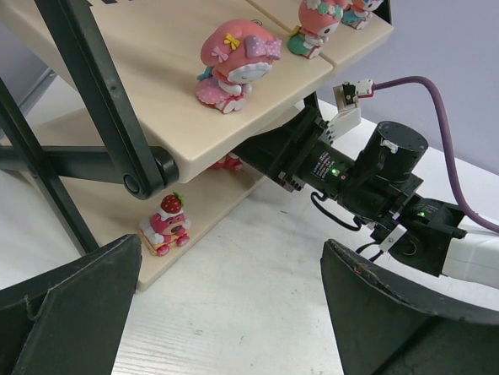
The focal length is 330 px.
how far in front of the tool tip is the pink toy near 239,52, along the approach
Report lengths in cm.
9.4 centimetres
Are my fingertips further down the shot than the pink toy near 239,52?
yes
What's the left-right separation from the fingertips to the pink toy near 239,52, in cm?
right: 0.3 centimetres
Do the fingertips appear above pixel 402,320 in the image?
yes
